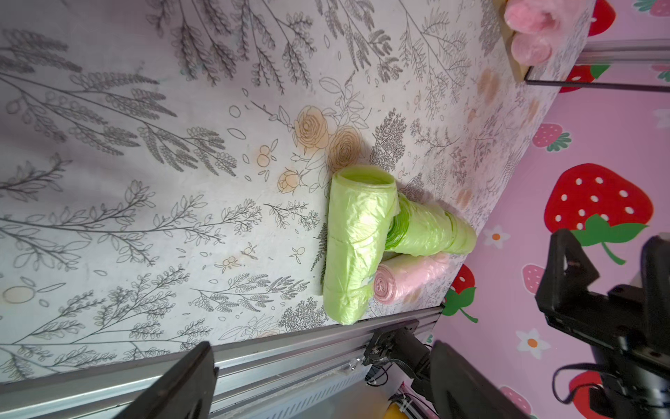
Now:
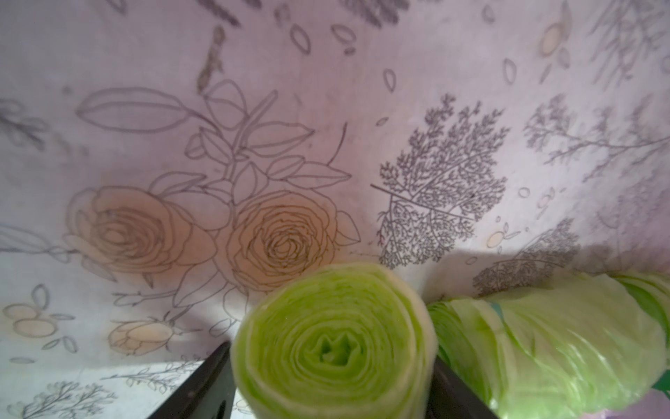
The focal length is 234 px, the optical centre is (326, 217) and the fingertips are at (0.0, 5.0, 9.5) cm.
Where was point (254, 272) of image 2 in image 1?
[333, 160]
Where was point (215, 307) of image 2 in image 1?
[316, 174]
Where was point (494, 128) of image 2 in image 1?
[403, 124]
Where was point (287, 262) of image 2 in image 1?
[343, 159]
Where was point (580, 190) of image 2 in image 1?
[423, 159]
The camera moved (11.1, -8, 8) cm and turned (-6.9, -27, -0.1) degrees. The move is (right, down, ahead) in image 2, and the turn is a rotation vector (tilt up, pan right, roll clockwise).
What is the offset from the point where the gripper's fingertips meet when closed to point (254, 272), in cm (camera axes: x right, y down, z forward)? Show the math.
In image 1: (333, 160)
Lens distortion: small
Corrected for the turn = (333, 160) rotated by (6.9, 27, 0.1) degrees = (457, 118)
Shift in x = 457 - 254 = 203 px
Pixels from centre = 457 - 326 = 131 px
Depth = (focal length × move right - pixels from centre × move ahead) / shift = (234 × 11.1 - 131 × 8) / 203 = (2597.4 - 1048) / 203 = 1549.4 / 203 = 7.6 cm
Right of the camera = (x - centre x) × depth / focal length = (254 - 326) × 7.6 / 234 = -2.3 cm
Down from the camera = (y - centre y) × depth / focal length = (272 - 217) × 7.6 / 234 = 1.8 cm
Offset = (right, down, depth) - fingertips = (-2.3, 1.8, 7.6) - (0.0, 5.0, 9.5) = (-2.3, -3.2, -1.9) cm
Between the fingers? no
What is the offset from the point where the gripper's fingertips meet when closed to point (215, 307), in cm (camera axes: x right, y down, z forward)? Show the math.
In image 1: (316, 174)
Lens distortion: small
Corrected for the turn = (316, 174) rotated by (6.9, 27, 0.1) degrees = (435, 138)
Shift in x = 435 - 215 = 220 px
Pixels from centre = 435 - 326 = 109 px
Depth = (focal length × move right - pixels from centre × move ahead) / shift = (234 × 11.1 - 109 × 8) / 220 = (2597.4 - 872) / 220 = 1725.4 / 220 = 7.8 cm
Right of the camera ≈ -3.7 cm
Down from the camera ≈ 2.8 cm
Offset = (right, down, depth) - fingertips = (-3.7, 2.8, 7.8) - (0.0, 5.0, 9.5) = (-3.7, -2.2, -1.7) cm
Between the fingers? no
